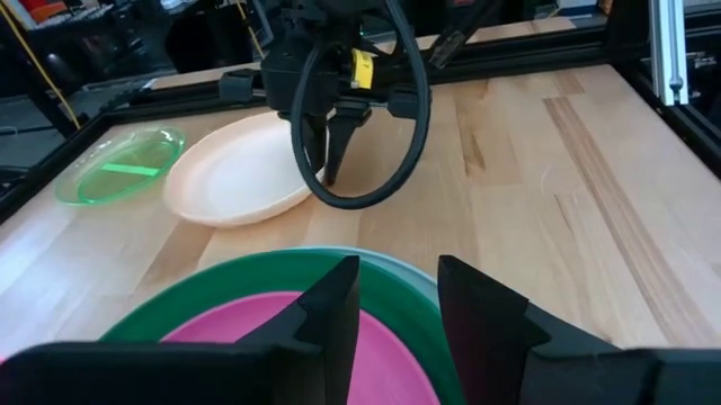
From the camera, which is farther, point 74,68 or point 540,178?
point 74,68

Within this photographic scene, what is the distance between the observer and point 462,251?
276 mm

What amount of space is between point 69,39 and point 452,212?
2181mm

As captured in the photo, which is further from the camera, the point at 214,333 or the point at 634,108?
the point at 634,108

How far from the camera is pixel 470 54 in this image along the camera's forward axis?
47.8cm

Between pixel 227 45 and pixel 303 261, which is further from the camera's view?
pixel 227 45

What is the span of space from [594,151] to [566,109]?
2.98 inches

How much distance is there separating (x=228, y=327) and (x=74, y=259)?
0.23m

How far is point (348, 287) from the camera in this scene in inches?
3.24

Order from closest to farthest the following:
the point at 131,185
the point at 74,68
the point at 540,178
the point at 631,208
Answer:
the point at 631,208 < the point at 540,178 < the point at 131,185 < the point at 74,68

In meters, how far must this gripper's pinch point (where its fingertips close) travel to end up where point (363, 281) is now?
0.13

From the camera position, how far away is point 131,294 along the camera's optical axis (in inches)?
12.15

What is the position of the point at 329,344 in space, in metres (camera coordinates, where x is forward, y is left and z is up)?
(0.061, 0.006, -0.023)

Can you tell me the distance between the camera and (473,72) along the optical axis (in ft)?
1.51

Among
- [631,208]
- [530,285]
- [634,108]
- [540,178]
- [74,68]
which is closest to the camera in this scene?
[530,285]

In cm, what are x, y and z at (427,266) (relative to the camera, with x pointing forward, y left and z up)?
(27.2, -4.8, -4.5)

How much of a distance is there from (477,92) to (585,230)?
235 millimetres

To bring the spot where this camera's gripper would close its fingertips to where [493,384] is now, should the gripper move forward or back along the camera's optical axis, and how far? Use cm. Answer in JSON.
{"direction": "back", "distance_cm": 4.0}

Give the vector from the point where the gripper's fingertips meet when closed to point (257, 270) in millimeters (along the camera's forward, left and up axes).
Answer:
(144, 84, -26)

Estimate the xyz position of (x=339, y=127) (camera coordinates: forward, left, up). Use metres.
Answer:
(0.319, 0.021, 0.069)

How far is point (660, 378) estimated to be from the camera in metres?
0.04

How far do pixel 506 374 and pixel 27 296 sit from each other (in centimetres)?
42.8

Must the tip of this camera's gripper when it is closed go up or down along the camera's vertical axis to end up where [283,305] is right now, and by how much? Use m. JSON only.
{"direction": "down", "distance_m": 0.045}

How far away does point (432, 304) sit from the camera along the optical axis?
20.6 centimetres

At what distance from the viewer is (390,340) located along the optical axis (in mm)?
199

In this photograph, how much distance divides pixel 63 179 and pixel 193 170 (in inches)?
8.38

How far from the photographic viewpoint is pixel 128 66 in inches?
126.36
